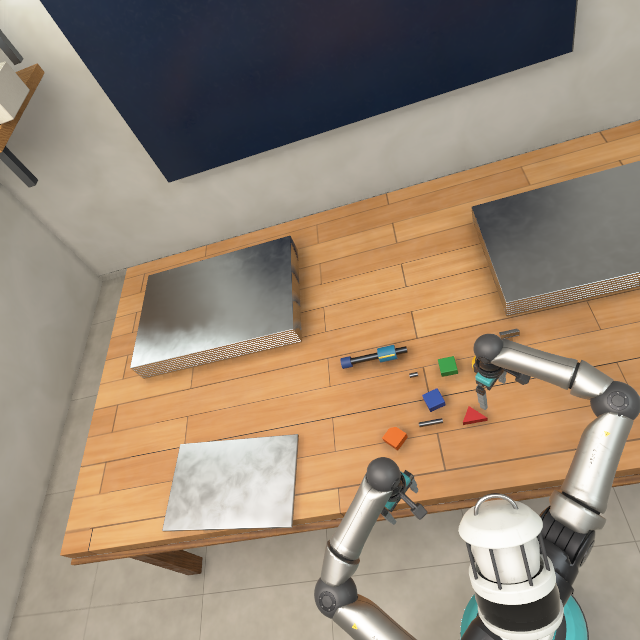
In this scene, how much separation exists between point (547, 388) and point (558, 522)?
0.627 m

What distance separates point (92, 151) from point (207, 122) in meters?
0.787

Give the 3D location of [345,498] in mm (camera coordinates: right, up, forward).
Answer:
(78, -549, 1525)

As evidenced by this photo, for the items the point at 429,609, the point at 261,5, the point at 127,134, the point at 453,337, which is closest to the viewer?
the point at 453,337

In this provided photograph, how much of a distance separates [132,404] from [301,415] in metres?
0.744

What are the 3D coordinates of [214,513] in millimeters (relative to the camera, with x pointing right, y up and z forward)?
(-344, -631, 1619)

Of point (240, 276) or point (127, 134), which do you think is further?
point (127, 134)

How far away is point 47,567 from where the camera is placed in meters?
2.562

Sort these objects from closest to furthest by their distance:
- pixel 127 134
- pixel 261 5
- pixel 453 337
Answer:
1. pixel 453 337
2. pixel 261 5
3. pixel 127 134

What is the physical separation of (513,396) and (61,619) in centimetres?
235.4

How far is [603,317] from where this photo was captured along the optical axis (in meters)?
1.594

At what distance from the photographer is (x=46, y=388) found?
3010 mm

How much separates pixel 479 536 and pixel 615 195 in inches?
57.44

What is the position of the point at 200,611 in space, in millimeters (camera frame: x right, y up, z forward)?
(-531, -1294, 2203)

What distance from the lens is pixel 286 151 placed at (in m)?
2.976

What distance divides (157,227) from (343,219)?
1.694 meters

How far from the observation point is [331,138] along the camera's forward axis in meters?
2.924

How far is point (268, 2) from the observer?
7.168 feet

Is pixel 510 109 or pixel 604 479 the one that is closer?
pixel 604 479

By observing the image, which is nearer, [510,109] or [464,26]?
[464,26]

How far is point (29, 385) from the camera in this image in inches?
113.89

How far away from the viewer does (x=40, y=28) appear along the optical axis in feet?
7.743

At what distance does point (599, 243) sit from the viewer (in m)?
1.653
